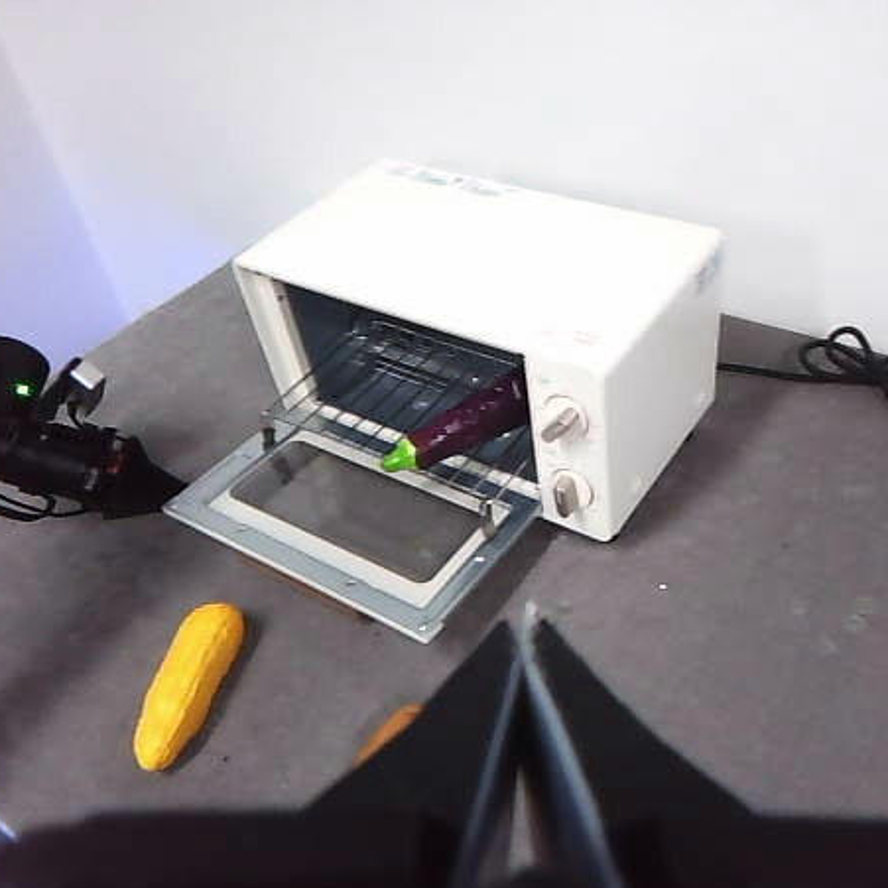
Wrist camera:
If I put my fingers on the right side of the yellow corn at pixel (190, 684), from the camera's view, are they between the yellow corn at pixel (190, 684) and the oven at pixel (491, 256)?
Yes
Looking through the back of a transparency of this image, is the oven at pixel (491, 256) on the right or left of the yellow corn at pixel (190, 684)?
Left
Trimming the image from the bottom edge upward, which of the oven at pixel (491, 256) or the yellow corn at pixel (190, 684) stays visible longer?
The oven
